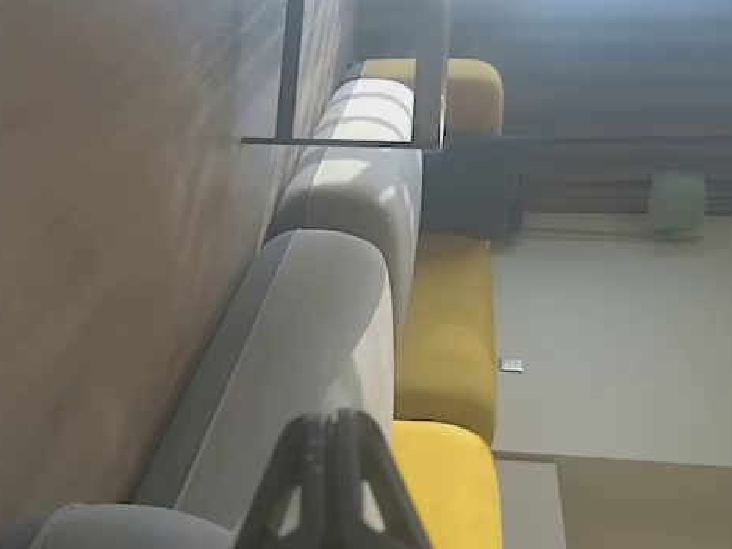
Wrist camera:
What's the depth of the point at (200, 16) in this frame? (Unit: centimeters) 151.1
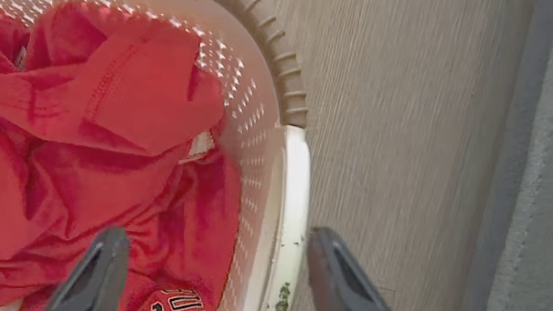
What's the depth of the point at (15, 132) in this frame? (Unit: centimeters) 22.6
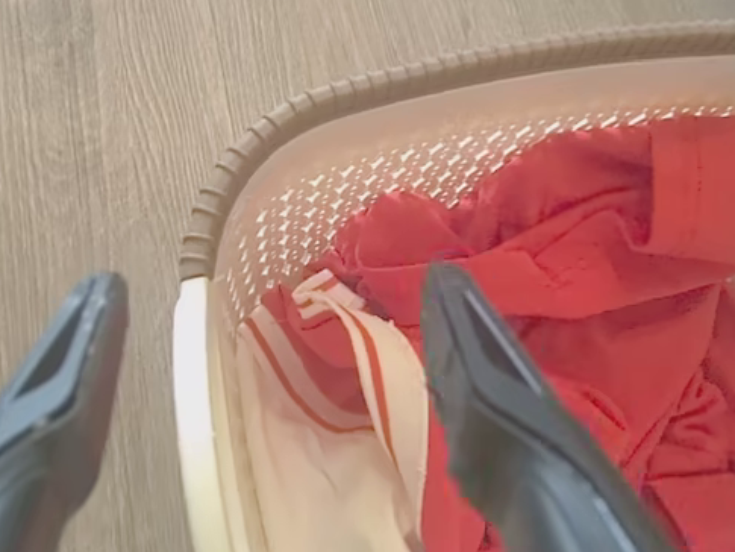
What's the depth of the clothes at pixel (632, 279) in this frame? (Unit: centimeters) 31.3
